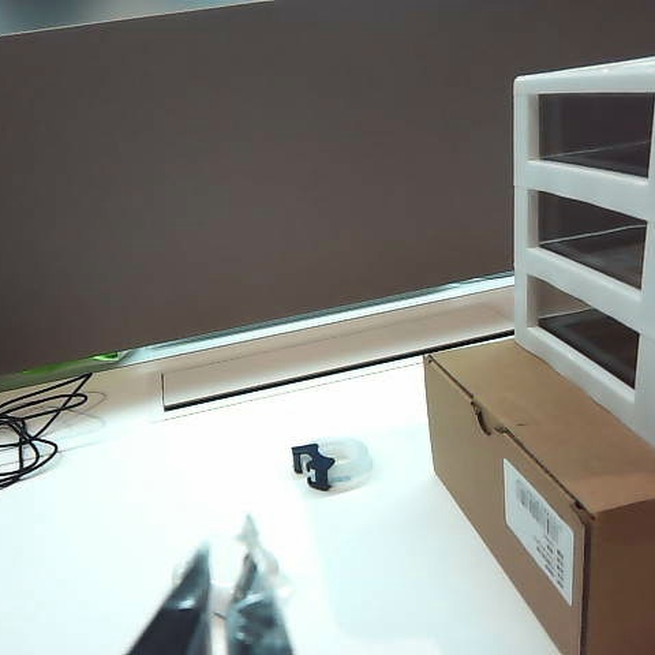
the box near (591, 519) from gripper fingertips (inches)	8.1
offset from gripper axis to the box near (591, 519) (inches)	5.1 to the right; 4.3 down
